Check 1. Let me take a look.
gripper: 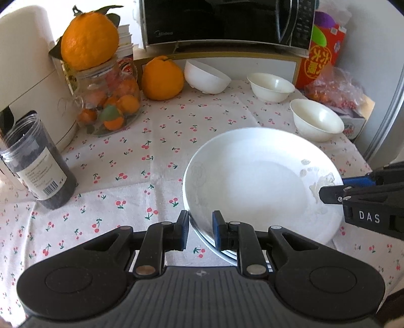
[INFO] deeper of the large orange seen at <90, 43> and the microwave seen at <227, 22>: the microwave
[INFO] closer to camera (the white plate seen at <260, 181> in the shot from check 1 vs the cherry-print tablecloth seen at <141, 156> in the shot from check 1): the white plate
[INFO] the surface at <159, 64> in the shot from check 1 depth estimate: 0.325 m
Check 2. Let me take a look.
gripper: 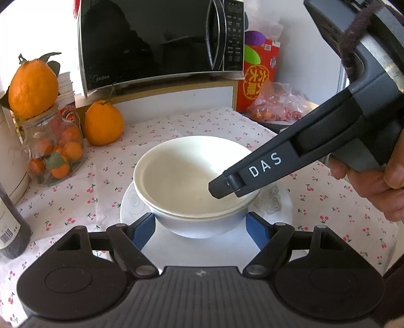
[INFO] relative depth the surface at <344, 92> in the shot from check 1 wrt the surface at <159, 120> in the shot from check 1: 0.155 m
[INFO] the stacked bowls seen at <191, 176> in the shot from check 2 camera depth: 0.194 m
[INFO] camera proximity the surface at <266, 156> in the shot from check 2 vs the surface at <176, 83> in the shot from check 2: the surface at <266, 156> in the shot from check 2
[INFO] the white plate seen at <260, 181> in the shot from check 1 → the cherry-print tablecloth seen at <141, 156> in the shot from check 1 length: 0.170 m
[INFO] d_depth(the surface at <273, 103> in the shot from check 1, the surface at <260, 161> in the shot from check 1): 0.169 m
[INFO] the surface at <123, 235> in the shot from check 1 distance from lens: 0.083 m
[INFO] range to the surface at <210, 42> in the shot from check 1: 0.440 m
